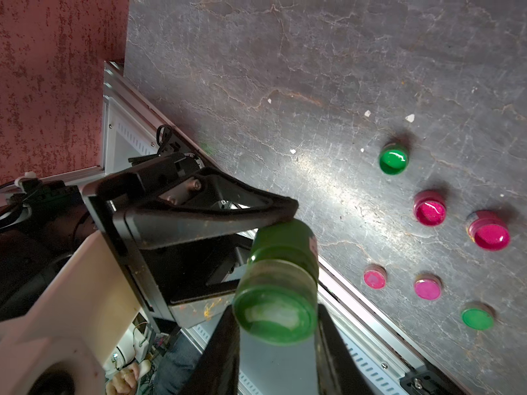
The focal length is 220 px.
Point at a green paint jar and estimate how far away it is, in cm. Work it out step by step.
Pixel: (275, 294)
Edge pixels: (240, 281), (317, 282)
Span in the image = √((317 − 240)² + (282 − 281)²) = 77 px
Actual span ≈ 3.0 cm
Distance = focal length × actual span ÷ span in the image = 220 × 3.0 ÷ 77 = 8.6 cm
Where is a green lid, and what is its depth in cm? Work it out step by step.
Pixel: (394, 154)
Edge pixels: (393, 143), (393, 174)
Span in the image = 174 − 143 = 31 px
Actual span ≈ 3.4 cm
Distance = focal length × actual span ÷ span in the image = 220 × 3.4 ÷ 31 = 24.1 cm
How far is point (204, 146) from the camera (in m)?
0.431
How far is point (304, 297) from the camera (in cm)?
8.0
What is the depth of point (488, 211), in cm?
25.2
